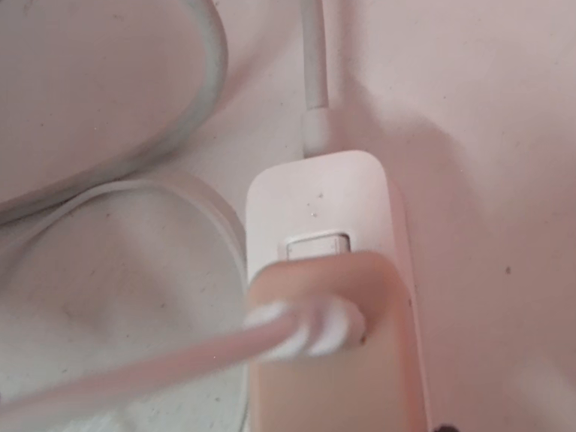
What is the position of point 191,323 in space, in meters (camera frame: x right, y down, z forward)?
(-0.029, 0.031, 0.169)

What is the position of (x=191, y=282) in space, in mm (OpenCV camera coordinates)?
(-30, 19, 173)

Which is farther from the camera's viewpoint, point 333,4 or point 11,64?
point 11,64

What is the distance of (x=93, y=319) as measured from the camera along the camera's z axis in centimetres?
18.5

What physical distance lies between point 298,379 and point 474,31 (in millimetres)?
123

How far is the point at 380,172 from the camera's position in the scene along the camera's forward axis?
0.444 ft

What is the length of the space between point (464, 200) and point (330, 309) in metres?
0.08

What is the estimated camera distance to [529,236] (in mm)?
135

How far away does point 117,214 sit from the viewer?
0.19m

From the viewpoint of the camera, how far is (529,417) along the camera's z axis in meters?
0.13

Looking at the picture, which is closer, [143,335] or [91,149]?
[143,335]

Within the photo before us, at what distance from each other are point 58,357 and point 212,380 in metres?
0.06

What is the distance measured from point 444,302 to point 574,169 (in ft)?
0.17

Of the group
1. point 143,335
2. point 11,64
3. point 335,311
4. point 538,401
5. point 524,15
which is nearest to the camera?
point 335,311

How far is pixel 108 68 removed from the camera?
0.21m

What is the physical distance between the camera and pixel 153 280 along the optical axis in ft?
0.59

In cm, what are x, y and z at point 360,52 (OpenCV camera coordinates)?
(2.5, -5.3, 16.7)

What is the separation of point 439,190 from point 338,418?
0.09 meters

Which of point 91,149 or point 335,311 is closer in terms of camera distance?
point 335,311

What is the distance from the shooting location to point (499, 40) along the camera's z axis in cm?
15.0

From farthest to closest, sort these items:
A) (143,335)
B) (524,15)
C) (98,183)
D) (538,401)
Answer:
1. (98,183)
2. (143,335)
3. (524,15)
4. (538,401)

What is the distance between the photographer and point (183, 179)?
18.3 cm

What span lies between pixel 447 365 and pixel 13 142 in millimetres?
185
